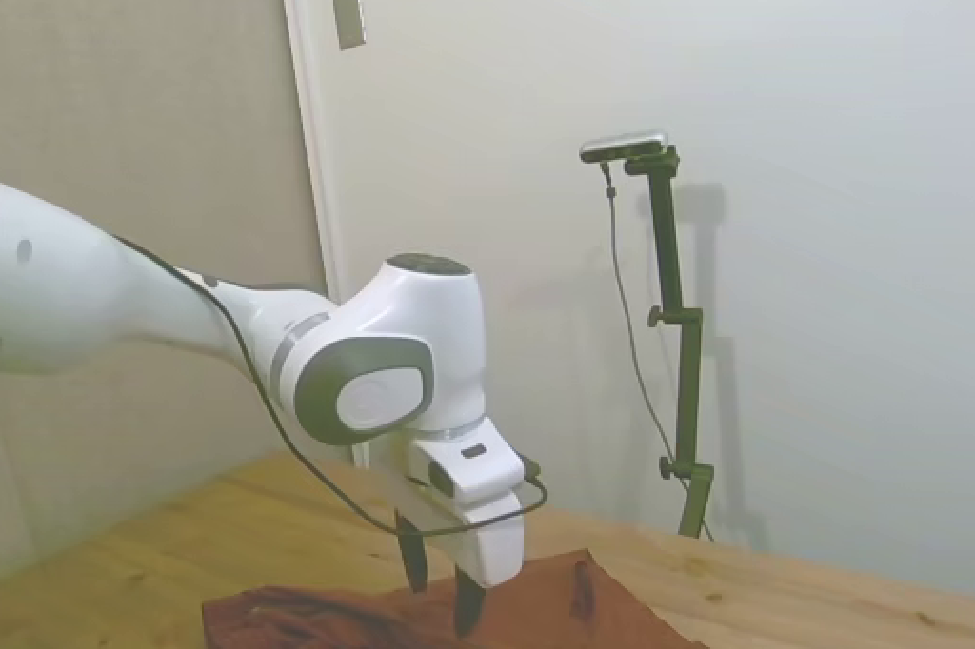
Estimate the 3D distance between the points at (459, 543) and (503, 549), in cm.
4.4
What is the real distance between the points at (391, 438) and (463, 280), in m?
0.146
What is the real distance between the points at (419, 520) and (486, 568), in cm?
10.5
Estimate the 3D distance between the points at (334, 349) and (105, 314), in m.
0.152
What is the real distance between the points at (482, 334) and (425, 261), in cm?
7.5
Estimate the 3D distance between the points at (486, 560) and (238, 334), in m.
0.265
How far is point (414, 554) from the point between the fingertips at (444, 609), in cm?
5.9
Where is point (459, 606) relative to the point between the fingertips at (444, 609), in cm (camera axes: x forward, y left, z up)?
-5.6, -0.9, 2.2
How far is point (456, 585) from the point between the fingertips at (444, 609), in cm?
7.3
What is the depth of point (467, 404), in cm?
59.5
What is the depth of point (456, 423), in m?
0.592
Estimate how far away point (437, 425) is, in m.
0.590
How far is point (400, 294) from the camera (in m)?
0.548
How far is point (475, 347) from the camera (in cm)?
57.9
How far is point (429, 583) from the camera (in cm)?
74.2
